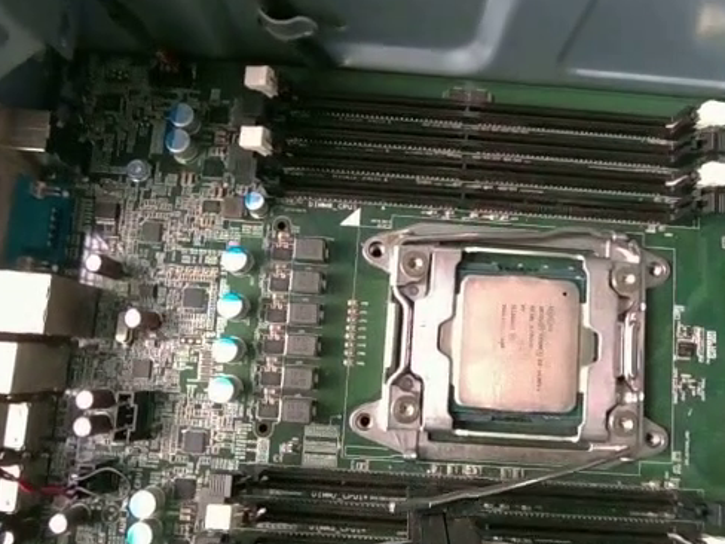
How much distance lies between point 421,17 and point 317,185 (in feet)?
0.204

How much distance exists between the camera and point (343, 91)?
0.671ft

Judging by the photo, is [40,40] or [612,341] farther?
[612,341]

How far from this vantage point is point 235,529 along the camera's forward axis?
0.172 metres

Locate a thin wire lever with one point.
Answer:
(526, 479)

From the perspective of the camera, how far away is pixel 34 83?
0.195m

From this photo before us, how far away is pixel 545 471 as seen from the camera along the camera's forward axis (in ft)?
0.597

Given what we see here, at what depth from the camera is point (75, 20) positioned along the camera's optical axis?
17.4 cm

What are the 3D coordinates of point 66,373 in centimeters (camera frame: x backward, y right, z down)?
(-19.3, -9.4, 3.3)

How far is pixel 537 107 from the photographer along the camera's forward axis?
0.198 meters

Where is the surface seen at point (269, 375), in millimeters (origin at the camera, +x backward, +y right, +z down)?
(-191, -30, 33)

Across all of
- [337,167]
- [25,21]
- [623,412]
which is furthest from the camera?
[337,167]

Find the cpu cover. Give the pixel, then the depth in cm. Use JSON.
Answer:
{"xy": [410, 347], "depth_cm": 18.7}

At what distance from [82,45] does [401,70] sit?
10.9 cm

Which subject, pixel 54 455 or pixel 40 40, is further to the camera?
pixel 54 455

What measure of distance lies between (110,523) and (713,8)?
235 mm

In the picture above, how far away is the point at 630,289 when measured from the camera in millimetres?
184

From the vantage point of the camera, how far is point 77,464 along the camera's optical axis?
0.623 ft

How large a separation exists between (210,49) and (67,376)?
4.64 inches
